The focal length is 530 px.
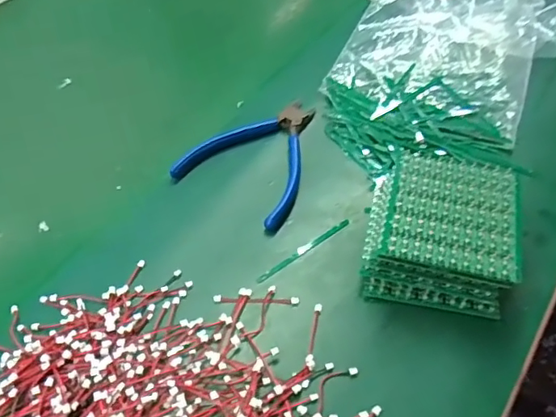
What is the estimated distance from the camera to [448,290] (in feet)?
1.183

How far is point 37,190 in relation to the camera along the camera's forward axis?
468mm

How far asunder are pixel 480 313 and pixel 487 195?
78 millimetres

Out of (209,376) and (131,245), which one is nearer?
(209,376)

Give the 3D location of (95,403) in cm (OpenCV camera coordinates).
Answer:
(-10.7, 11.5, 30.9)

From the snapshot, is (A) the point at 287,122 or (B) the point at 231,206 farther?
(A) the point at 287,122

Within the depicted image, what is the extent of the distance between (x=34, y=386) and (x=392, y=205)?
0.254 meters

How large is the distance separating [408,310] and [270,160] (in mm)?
170

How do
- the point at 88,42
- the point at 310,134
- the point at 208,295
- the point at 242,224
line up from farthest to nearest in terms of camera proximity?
the point at 88,42 → the point at 310,134 → the point at 242,224 → the point at 208,295

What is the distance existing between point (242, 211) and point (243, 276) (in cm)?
6.2

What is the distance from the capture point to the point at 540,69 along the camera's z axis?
545 mm

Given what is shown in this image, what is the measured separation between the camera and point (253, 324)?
1.170 feet

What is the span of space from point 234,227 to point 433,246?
15.0cm

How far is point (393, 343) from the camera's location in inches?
13.98

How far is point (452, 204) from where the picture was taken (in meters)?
0.362

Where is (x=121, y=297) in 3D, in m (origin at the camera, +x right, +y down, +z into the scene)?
(-0.108, 0.062, 0.365)

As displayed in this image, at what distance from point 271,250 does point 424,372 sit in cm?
13.5

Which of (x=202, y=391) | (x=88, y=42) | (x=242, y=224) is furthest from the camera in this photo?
(x=88, y=42)

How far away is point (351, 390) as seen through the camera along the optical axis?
33.1 cm

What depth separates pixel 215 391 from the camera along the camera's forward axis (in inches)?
12.61

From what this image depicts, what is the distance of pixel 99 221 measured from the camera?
42.5 cm

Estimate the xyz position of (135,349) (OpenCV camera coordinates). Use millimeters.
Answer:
(-92, 91, 338)

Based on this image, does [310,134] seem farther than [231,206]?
Yes
